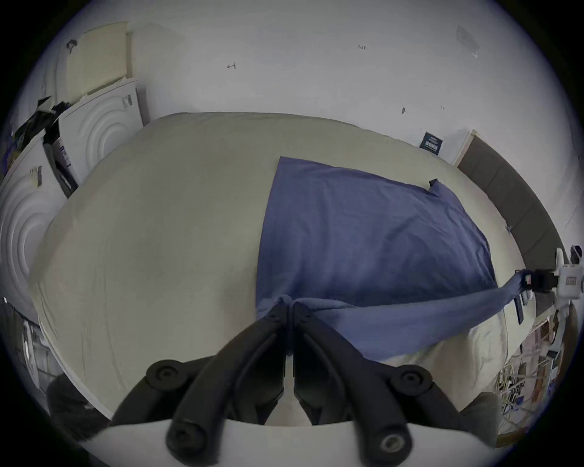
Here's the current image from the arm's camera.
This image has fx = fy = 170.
- Could you check which is nearer to the camera, the spot at pixel (262, 285) or the spot at pixel (234, 121)?
- the spot at pixel (262, 285)
- What depth does the camera see the spot at pixel (173, 322) at? Round it.
- 17cm
- Quick sanity check: the spot at pixel (350, 219) more than 15cm out from the camera?
- yes
- depth of the spot at pixel (271, 196)
Round it.
- 32cm
- Along the viewing direction, how far away is the spot at pixel (408, 196)? Round it.
- 37cm
- what's the real distance the spot at pixel (350, 219) to the spot at pixel (271, 196)
Round it.
- 15cm
- Could you estimate how far the spot at pixel (428, 164) is from the camera? Round it.
- 64cm
